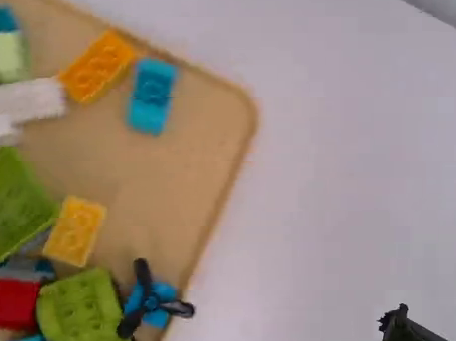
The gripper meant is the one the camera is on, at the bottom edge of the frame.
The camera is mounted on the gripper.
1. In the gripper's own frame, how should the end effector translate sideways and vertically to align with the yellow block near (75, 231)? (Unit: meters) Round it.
It's 0.09m left and 0.08m down.
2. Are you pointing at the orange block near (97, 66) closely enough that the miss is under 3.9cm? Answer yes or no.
No.
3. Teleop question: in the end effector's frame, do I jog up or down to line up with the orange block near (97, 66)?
Shift up.
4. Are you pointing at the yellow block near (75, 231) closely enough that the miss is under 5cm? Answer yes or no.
No.
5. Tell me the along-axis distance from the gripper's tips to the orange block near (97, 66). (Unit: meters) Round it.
The orange block near (97, 66) is 0.27m ahead.
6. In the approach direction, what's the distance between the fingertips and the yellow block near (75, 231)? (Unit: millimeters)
Around 188mm to go.
